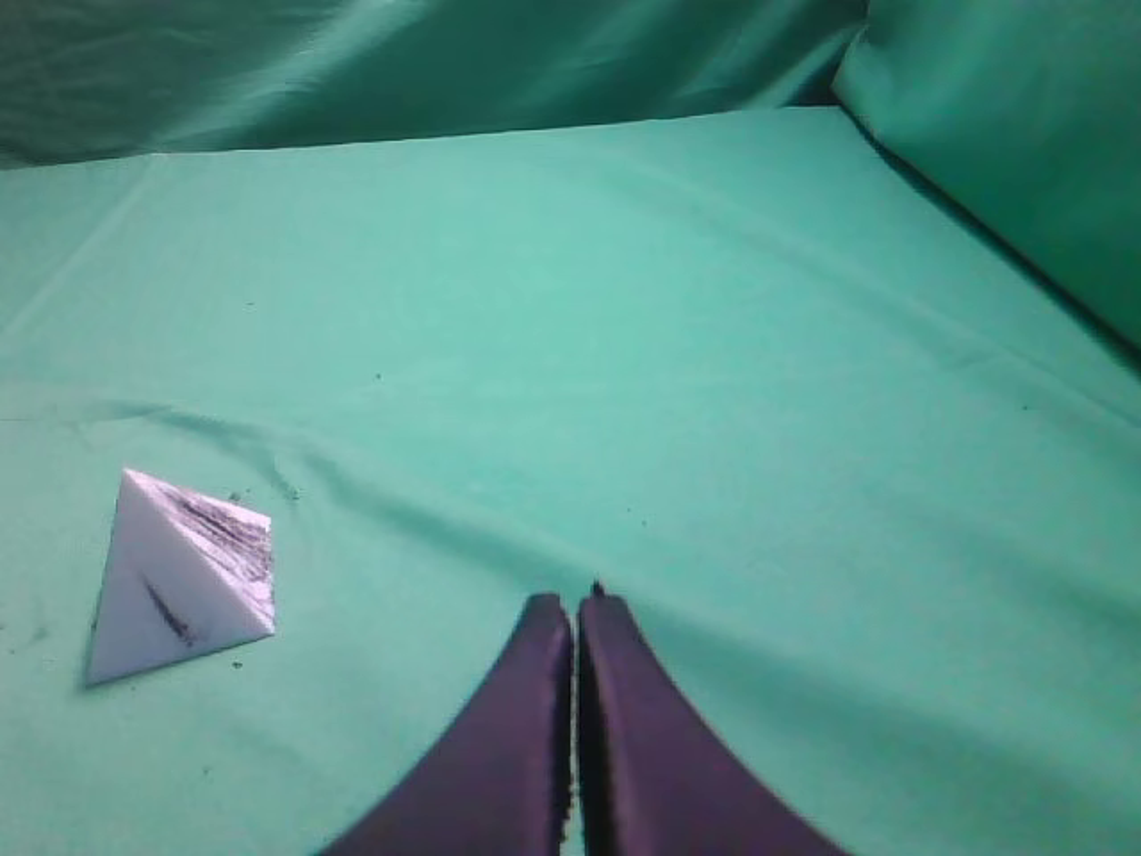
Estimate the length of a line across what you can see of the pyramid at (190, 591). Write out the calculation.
True size ≈ 6.6 cm
Endpoints: (105, 576), (273, 607)
Size in the image = √((273 - 105)² + (607 - 576)²) = 171 px
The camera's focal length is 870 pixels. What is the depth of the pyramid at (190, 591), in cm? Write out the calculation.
Depth = focal length × true size / size in the image = 870 × 6.6 / 171 = 33.6 cm
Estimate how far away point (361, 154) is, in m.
0.649
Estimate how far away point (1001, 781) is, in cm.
25.4
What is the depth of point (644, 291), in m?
0.473
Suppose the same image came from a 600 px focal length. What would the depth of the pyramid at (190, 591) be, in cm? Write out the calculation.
Depth = focal length × true size / size in the image = 600 × 6.6 / 171 = 23.2 cm
